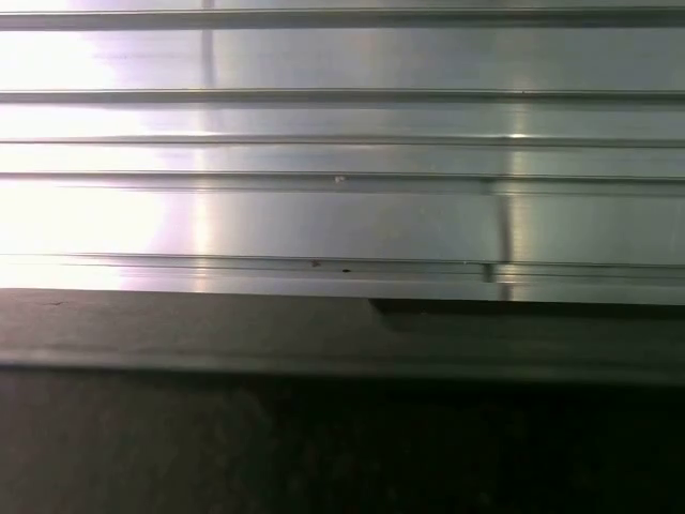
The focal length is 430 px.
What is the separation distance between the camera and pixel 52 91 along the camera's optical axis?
210 millimetres

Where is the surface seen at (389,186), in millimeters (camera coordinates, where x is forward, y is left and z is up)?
(221, -24, 39)

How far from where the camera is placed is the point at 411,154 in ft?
0.700

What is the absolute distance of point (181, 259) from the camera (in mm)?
233

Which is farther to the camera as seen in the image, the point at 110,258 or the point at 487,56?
the point at 110,258

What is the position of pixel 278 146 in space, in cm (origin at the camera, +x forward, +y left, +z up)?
(21.3, 3.2, 5.8)

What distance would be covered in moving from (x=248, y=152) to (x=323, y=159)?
0.125 feet

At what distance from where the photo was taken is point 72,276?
23.6 cm

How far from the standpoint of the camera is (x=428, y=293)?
9.12 inches

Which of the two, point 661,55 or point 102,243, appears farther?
point 102,243

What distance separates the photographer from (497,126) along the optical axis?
20.8 cm

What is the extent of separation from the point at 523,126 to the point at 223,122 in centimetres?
14.7

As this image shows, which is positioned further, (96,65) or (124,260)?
(124,260)

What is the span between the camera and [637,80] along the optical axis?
0.198 metres

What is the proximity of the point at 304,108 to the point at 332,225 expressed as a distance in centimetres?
6.0

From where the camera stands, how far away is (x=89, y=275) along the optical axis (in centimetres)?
23.6

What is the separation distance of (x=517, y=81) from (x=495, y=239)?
78 mm

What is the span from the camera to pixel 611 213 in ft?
0.716

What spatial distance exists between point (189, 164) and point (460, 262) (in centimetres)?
15.2

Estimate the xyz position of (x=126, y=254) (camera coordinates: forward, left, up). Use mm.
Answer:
(232, 119, 4)

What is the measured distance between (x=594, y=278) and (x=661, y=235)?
0.130 ft
